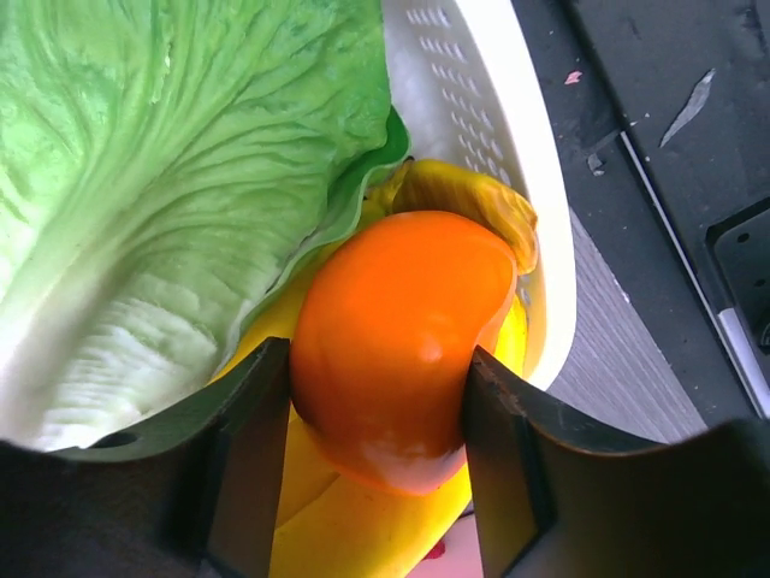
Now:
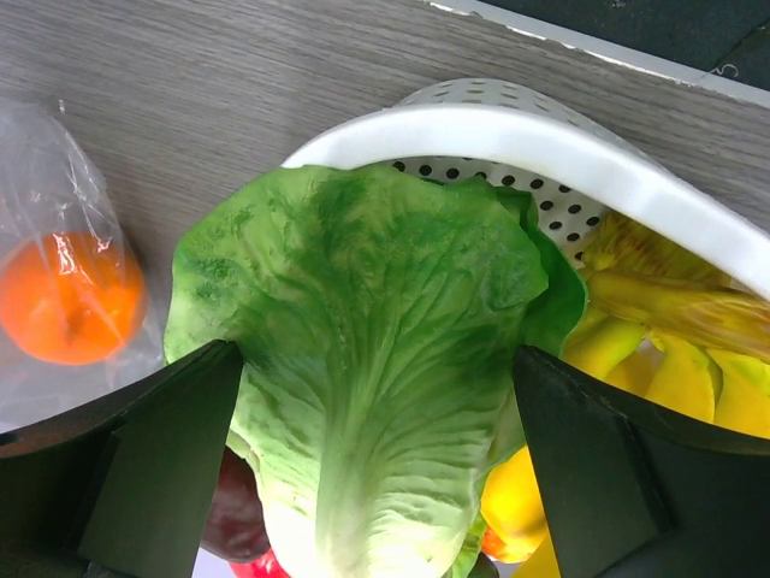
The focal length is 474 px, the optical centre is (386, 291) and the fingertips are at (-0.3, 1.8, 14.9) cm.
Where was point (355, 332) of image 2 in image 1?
[187, 63]
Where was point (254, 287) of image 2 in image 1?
out of view
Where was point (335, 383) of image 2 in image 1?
[130, 113]
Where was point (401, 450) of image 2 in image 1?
[179, 242]
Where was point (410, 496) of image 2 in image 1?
[160, 314]
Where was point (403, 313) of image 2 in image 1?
[258, 71]
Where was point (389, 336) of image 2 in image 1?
[228, 90]
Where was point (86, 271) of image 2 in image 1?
out of view
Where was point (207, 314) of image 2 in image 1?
out of view
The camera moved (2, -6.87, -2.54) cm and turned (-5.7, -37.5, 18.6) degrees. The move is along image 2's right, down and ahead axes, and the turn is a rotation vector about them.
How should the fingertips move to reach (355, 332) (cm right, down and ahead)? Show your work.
Same point in image 1: (187, 63)
Lens distortion: small
Corrected for the turn = (187, 63) rotated by (5.7, 37.5, -18.6) degrees = (436, 50)
Parallax in y = 50 − 332 = -282 px
Pixels from centre = 50 − 291 = -241 px
Depth = (focal length × move down − pixels from centre × move ahead) ÷ parallax = (474 × (-6.87) − (-241) × (-2.54)) ÷ (-282) = (-3256.38 − 612.14) ÷ (-282) = -3868.52 ÷ (-282) = 13.7 cm
Right of the camera = (x − centre x) × depth ÷ focal length = (355 − 386) × 13.7 ÷ 474 = -0.9 cm
Down from the camera = (y − centre y) × depth ÷ focal length = (332 − 291) × 13.7 ÷ 474 = 1.2 cm
From the fingertips = (right, down, depth) − fingertips = (-0.9, 1.2, 13.7) − (-0.3, 1.8, 14.9) = (-0.6, -0.6, -1.2) cm
Is that point where the fingertips would close? maybe
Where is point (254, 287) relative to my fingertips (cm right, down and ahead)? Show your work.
Same point in image 1: out of view, so can't triangulate
Depth ≈ 13.9 cm
Right of the camera = (x − centre x) × depth ÷ focal length = (254 − 386) × 13.9 ÷ 474 = -3.9 cm
Down from the camera = (y − centre y) × depth ÷ focal length = (287 − 291) × 13.9 ÷ 474 = -0.1 cm
From the fingertips = (right, down, depth) − fingertips = (-3.9, -0.1, 13.9) − (-0.3, 1.8, 14.9) = (-3.6, -1.9, -1.0) cm
Is that point where the fingertips would close? no
